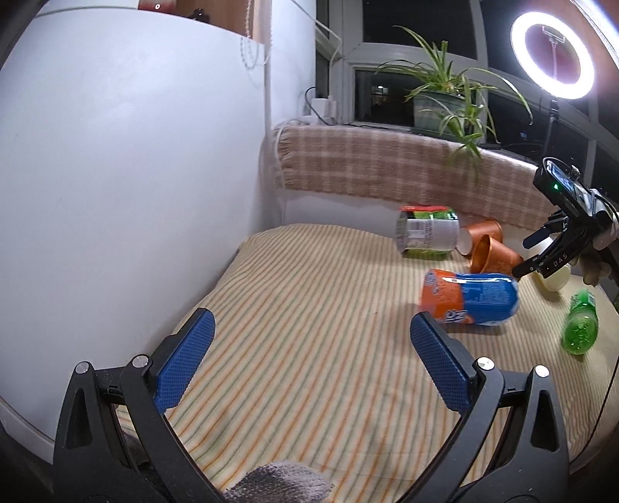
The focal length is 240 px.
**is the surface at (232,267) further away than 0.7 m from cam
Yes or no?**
No.

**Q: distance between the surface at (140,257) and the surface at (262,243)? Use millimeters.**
216 mm.

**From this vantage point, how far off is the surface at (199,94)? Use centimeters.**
26.3 cm.

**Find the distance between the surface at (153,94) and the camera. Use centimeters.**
19.3 cm.

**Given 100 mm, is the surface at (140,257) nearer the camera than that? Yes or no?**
No.

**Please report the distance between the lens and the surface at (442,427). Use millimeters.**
133 mm.

